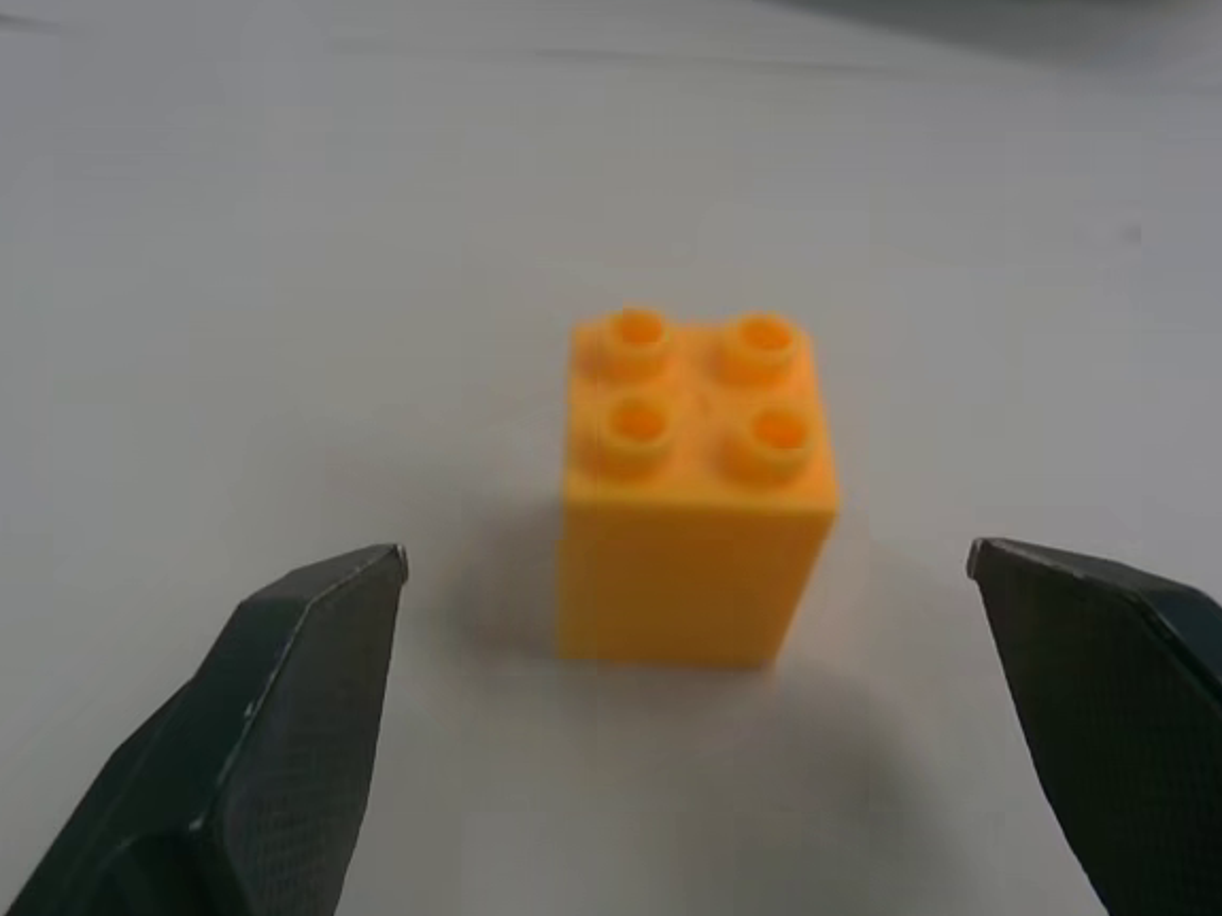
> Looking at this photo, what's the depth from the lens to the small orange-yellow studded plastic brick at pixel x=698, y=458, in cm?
About 9.7 cm.
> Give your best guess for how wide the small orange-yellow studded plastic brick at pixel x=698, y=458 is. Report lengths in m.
About 0.031 m.
